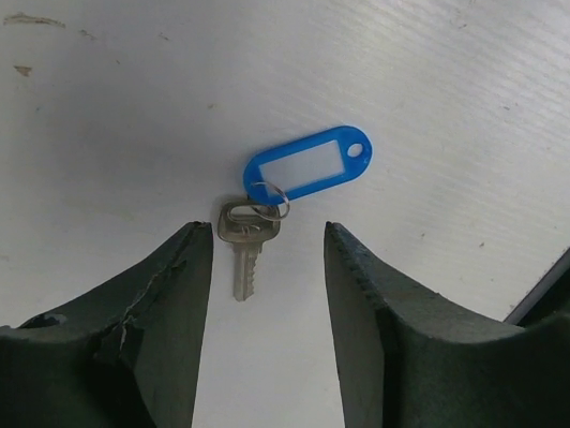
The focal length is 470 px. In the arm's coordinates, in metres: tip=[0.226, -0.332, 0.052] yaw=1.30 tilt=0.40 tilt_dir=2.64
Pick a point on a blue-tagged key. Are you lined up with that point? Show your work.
Blue-tagged key: pixel (317, 162)
Where the gripper would land: (260, 187)
Error right in the picture ≈ 0.022 m
Error up in the picture ≈ 0.008 m
Picture right, in the arm's axes = (cos(yaw), sin(yaw)) = (cos(1.30), sin(1.30)) = (0.267, 0.964)
Picture up, in the arm's axes = (-sin(yaw), cos(yaw)) = (-0.964, 0.267)
Move = error right × picture right + error up × picture up = 0.022 × (0.267, 0.964) + 0.008 × (-0.964, 0.267) = (-0.002, 0.023) m
Target = tip + move = (0.226, -0.332) + (-0.002, 0.023) = (0.224, -0.309) m
Distance to move = √((-0.002)² + 0.023²) = 0.023 m
Lined up (within 0.02 m)? 0.023 ≥ 0.02, so no
